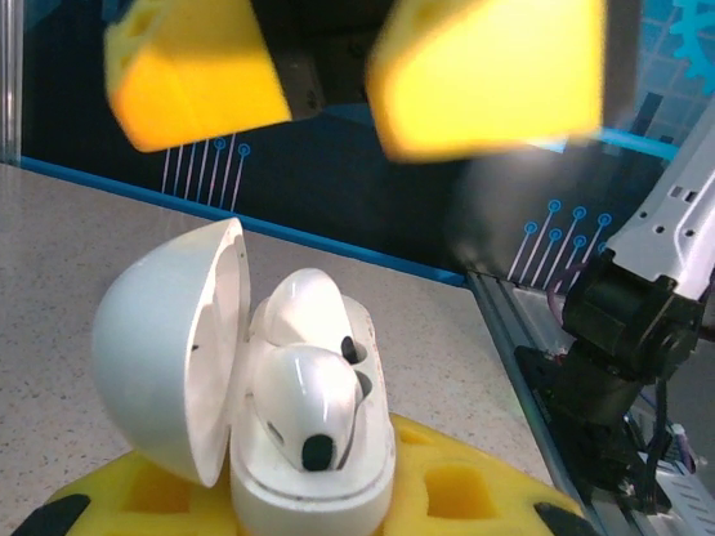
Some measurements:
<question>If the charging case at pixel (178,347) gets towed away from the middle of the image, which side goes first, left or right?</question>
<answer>left</answer>
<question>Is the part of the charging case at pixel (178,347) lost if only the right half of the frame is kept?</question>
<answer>yes</answer>
